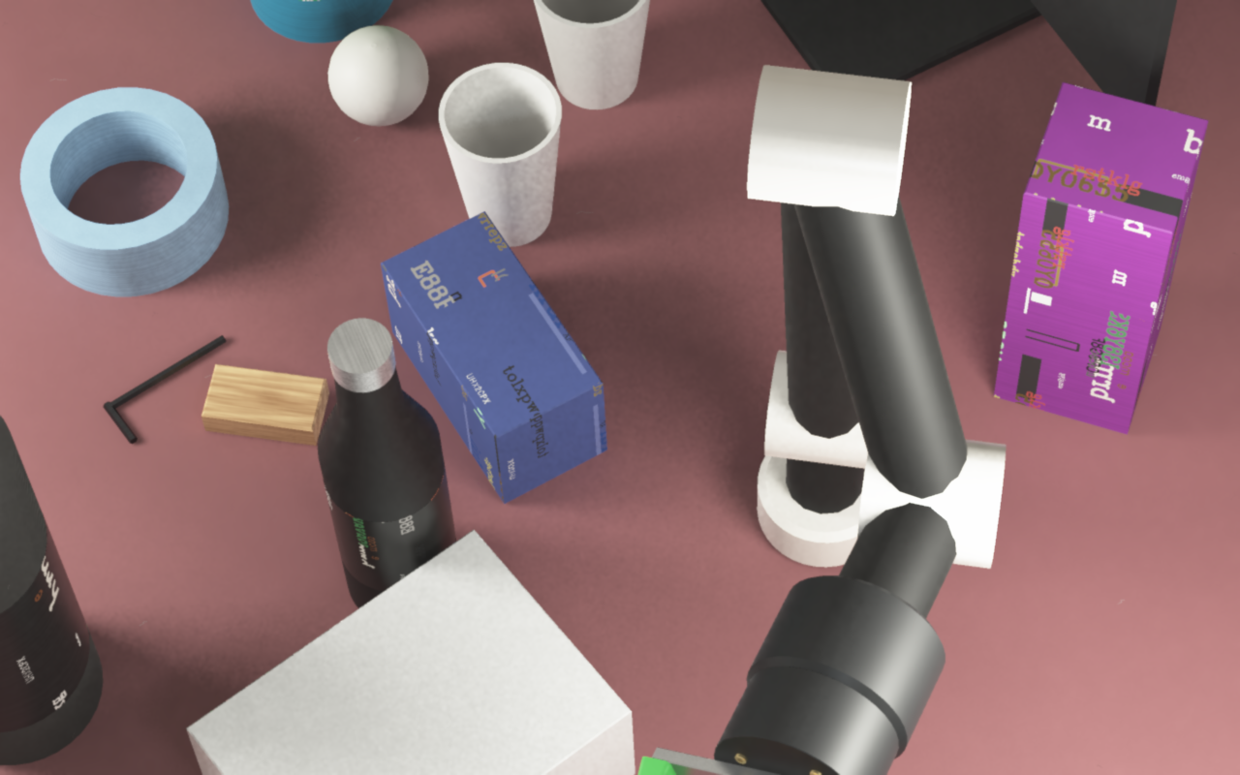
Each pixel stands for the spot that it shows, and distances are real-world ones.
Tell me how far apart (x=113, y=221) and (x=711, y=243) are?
33.7 centimetres

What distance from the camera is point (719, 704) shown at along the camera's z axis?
5.205 feet

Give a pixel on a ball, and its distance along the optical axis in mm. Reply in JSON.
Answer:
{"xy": [378, 76], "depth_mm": 1732}

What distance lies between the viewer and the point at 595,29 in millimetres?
1698

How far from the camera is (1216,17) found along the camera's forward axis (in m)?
1.80

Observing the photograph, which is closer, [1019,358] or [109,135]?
[1019,358]

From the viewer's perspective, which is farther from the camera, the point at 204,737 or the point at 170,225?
the point at 170,225

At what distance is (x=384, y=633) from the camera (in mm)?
1528

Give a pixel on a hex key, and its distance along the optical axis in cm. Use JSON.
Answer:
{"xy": [151, 383], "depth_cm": 168.9}

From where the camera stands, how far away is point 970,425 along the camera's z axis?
1.67 meters

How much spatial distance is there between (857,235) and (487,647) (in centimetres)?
38.7

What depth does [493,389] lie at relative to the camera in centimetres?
160.2

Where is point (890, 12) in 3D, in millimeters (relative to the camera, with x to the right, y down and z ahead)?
(157, -217, 1796)

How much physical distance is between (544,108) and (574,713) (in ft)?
1.18

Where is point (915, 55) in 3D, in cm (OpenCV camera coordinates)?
(17.0, -19.0, 178.0)

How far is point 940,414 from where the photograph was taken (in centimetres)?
128.3

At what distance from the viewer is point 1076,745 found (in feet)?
5.15

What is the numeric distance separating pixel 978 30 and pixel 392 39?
33.7cm

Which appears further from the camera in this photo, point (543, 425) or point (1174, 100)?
point (1174, 100)
